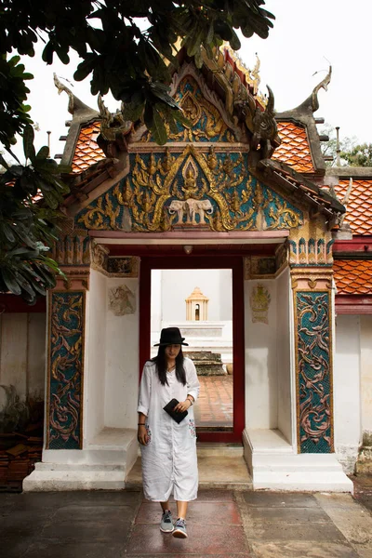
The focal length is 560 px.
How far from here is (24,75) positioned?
3.94 meters

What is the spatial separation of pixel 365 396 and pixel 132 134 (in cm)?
423

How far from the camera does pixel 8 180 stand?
147 inches

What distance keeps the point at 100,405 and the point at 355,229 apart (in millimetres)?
3879

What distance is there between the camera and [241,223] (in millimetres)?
6113

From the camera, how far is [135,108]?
11.2 ft

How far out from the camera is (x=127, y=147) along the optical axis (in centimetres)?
610

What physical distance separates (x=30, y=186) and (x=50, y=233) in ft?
1.96

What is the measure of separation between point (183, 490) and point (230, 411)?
5951 mm

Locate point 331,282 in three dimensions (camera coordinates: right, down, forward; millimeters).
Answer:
(1596, 36, 6086)

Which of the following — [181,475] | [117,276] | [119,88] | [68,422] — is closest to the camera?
[119,88]

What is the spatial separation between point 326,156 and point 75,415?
4.92 meters

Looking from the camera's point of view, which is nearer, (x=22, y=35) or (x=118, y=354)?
(x=22, y=35)

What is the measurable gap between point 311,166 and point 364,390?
9.56 feet

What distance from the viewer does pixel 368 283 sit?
6.51 metres

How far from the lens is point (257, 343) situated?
23.2ft

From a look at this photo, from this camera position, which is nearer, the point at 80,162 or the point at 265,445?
the point at 265,445

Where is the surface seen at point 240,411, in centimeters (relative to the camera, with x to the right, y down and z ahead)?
(71, 172, 720)

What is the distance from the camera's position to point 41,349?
7062mm

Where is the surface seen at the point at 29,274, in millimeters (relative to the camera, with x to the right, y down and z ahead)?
(-1067, -28, 3779)

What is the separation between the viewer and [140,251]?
7.11 metres

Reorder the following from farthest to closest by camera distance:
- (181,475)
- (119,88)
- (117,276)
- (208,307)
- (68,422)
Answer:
(208,307) > (117,276) > (68,422) > (181,475) > (119,88)

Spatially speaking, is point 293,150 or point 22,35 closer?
point 22,35
